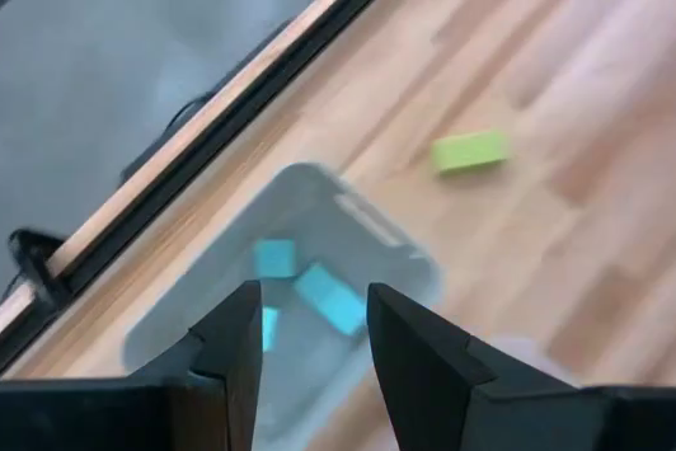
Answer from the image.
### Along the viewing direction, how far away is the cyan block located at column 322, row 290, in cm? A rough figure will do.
It's about 34 cm away.

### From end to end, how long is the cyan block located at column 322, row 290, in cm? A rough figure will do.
It measures roughly 6 cm.

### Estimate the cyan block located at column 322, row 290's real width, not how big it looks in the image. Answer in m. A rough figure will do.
0.03 m

